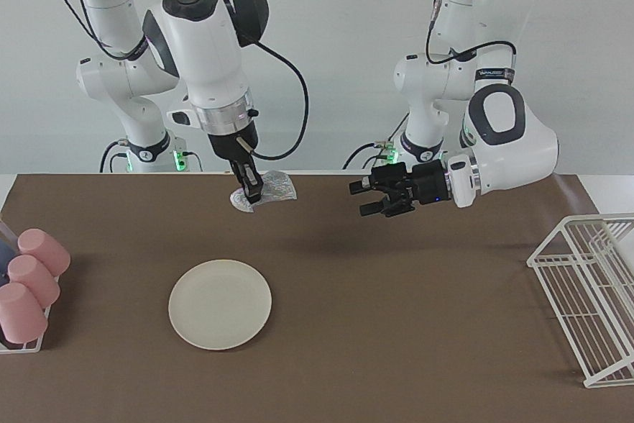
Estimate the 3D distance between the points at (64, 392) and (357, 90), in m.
1.476
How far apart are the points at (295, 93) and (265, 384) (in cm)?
125.8
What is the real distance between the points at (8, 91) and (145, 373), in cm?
141.1
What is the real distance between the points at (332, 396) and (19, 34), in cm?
158.8
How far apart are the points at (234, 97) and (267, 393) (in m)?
0.566
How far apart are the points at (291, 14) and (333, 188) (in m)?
0.703
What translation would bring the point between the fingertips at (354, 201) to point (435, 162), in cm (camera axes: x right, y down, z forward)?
13.2, -5.8, -6.7
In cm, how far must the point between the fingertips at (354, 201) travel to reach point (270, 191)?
16.6
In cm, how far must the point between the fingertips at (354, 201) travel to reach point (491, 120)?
26.3
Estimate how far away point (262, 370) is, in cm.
91.2
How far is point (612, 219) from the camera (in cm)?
95.8
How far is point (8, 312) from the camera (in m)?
0.821
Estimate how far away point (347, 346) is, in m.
0.947
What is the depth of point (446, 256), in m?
1.082
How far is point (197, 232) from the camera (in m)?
1.119
